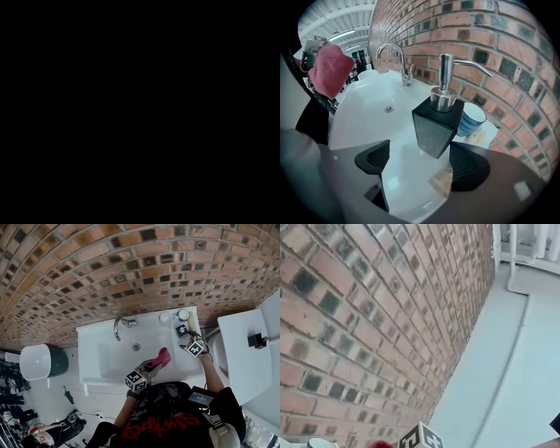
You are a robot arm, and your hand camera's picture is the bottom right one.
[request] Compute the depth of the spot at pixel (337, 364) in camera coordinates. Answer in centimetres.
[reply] 40.4 centimetres.
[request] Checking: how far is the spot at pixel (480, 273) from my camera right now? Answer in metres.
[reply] 1.227 metres.
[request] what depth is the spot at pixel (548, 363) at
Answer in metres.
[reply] 1.070 metres.
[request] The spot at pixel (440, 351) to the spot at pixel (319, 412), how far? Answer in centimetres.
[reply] 71.9 centimetres.
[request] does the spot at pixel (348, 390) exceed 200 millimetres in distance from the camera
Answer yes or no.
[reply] Yes.
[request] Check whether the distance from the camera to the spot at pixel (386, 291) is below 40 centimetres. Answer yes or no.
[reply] No.
